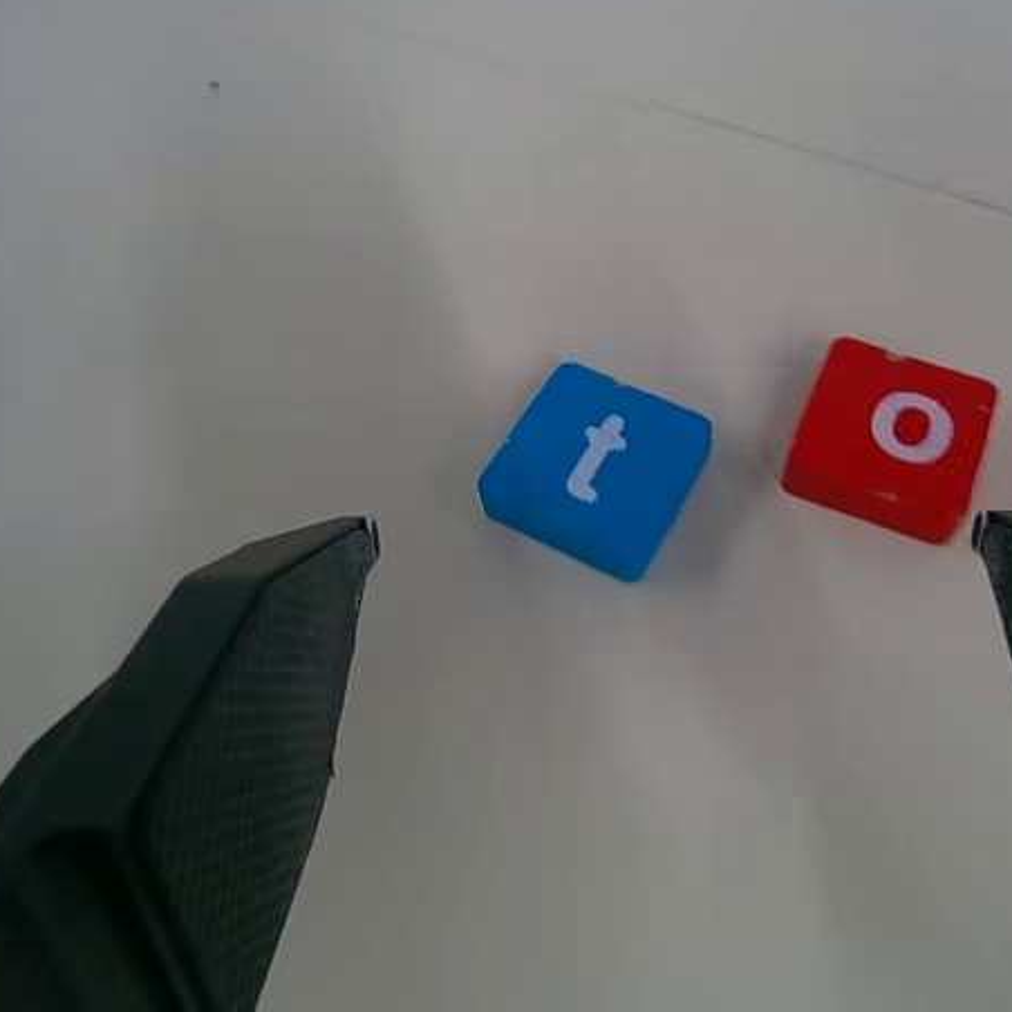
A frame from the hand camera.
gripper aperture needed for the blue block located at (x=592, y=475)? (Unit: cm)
3.1 cm.

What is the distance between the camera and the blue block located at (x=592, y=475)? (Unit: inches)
5.7 in.

